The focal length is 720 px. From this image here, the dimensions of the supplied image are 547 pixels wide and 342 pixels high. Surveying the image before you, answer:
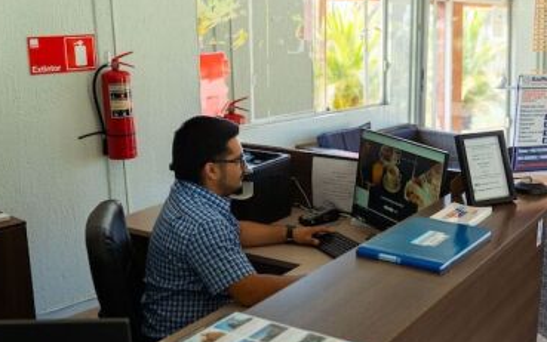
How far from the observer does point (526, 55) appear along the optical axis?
243 inches

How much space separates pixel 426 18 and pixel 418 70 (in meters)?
0.48

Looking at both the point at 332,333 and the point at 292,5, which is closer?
the point at 332,333

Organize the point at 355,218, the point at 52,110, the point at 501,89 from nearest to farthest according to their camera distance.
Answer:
the point at 355,218 < the point at 52,110 < the point at 501,89

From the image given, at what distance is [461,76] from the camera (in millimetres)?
6777

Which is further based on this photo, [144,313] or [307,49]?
[307,49]

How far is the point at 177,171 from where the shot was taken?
2.39 meters

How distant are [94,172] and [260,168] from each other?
1.46 m

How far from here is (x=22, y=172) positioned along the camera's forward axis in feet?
12.6

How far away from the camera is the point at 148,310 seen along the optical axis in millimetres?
2427

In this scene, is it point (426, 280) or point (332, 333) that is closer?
point (332, 333)

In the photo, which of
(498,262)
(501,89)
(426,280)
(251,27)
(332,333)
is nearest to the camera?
(332,333)

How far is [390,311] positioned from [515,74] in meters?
5.19

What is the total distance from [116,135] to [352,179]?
1549mm

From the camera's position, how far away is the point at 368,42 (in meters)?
6.18

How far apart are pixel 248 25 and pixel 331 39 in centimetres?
102

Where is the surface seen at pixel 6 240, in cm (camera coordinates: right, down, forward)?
(-119, 31, 327)

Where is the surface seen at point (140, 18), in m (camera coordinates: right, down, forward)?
(-0.77, -0.89, 4.24)

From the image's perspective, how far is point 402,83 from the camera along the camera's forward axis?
6.60 m

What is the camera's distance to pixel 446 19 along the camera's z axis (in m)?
6.70

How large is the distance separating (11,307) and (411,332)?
228cm

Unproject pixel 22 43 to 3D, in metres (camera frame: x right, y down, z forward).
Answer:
(-1.28, -0.65, 3.74)

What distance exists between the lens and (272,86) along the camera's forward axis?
5347 mm
